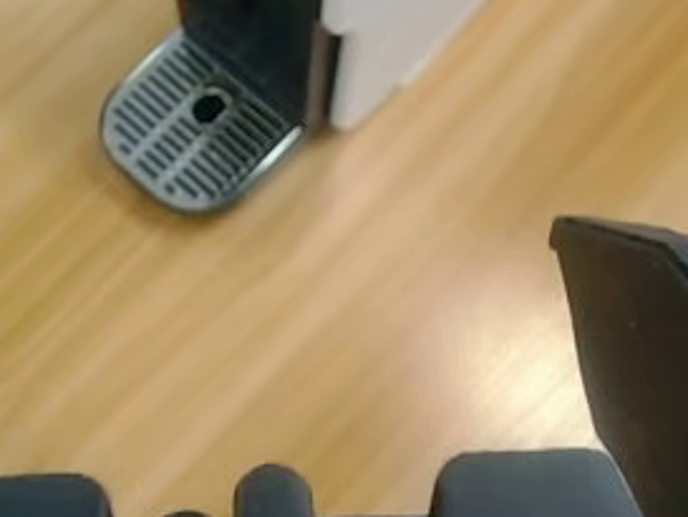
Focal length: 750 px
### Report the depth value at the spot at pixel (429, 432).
Close to 352mm.

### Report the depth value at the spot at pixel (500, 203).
Close to 390mm.

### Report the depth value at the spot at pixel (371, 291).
Close to 370mm.

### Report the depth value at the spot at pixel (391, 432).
Close to 351mm.

